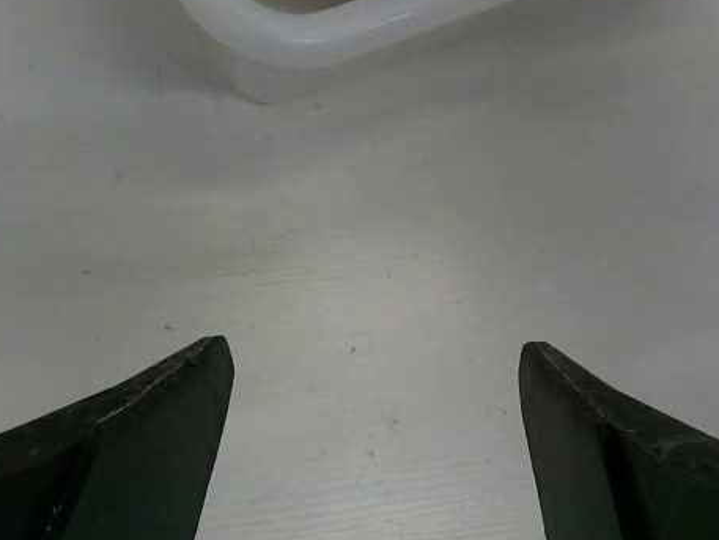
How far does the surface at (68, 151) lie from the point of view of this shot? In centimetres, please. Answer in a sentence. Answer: The estimated depth of the surface at (68, 151) from the camera is 31.7 cm.
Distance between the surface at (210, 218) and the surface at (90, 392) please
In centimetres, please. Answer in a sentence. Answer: The straight-line distance between the surface at (210, 218) and the surface at (90, 392) is 10.3 cm.
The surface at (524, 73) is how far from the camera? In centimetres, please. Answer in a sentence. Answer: In this image, the depth of the surface at (524, 73) is roughly 39.2 cm.
